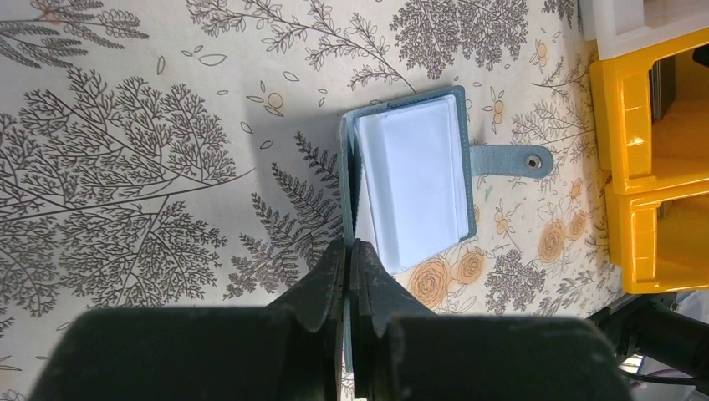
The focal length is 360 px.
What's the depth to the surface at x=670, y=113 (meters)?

about 0.366 m

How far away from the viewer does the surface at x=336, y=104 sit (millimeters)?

about 189 mm

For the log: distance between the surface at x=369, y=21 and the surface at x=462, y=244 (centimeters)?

about 16.1 cm

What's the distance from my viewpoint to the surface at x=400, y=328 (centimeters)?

about 3.3 cm

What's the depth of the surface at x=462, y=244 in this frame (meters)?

about 0.261 m

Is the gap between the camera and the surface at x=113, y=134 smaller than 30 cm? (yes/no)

yes

